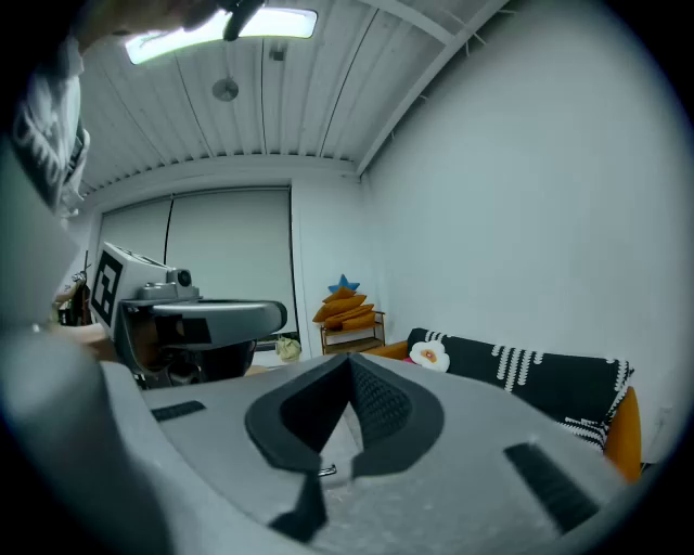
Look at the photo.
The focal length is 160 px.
Depth-wise, which is further back, the spot at pixel (219, 263) or the white pillow at (431, 355)? Answer: the spot at pixel (219, 263)
Estimate the real-world distance between the spot at pixel (376, 344) and the white pillow at (431, 355). Answer: about 81 centimeters
Tell me: the spot at pixel (397, 260) or the spot at pixel (283, 227), which is nearer the camera? Answer: the spot at pixel (397, 260)
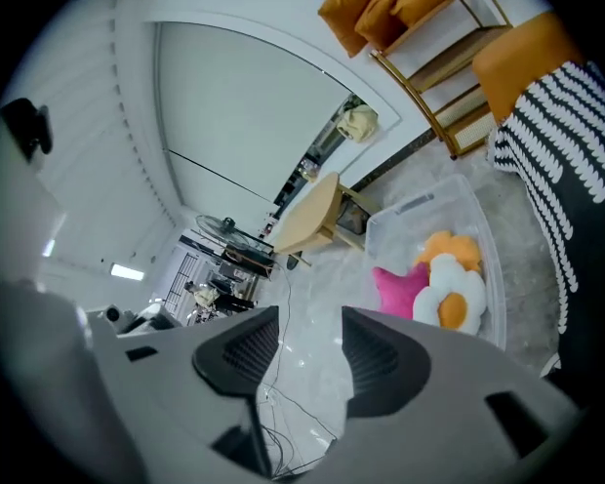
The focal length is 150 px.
Depth-wise, which is further back, the bin at (415, 206) or the spot at pixel (301, 233)? Answer: the spot at pixel (301, 233)
Estimate the real-world distance between the bin at (415, 206) and the spot at pixel (301, 233). Answer: about 64 centimeters
Tell me: the spot at pixel (303, 318) or the spot at pixel (223, 180), which is nearer the camera? Answer: the spot at pixel (303, 318)
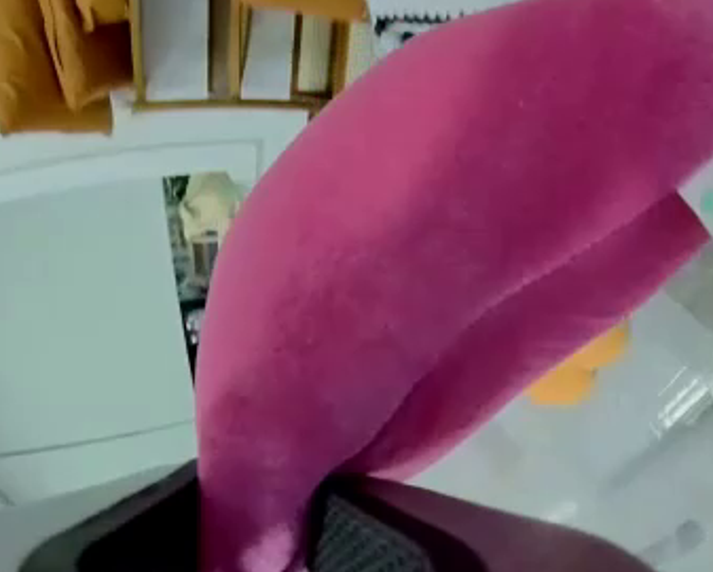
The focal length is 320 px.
Depth-wise, which is further back, the spot at pixel (309, 445) or the spot at pixel (119, 320)? Answer: the spot at pixel (119, 320)
Estimate the real-world distance between the spot at pixel (309, 445) and the spot at pixel (85, 352). Answer: about 175 centimeters
Tell me: the spot at pixel (337, 60) or the spot at pixel (85, 352), which is nearer the camera? Answer: the spot at pixel (337, 60)
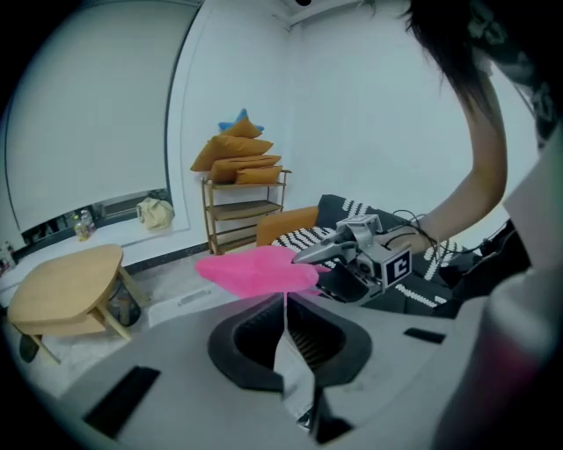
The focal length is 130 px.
Depth-wise, which is further back, the spot at pixel (194, 190) or the spot at pixel (259, 202)? Answer: the spot at pixel (259, 202)
Estimate the real-world distance between the spot at pixel (194, 190) and the spot at pixel (254, 120). Answer: about 82 centimeters
Tell me: the spot at pixel (254, 120) or the spot at pixel (179, 159), which is nearer the camera? Answer: the spot at pixel (179, 159)
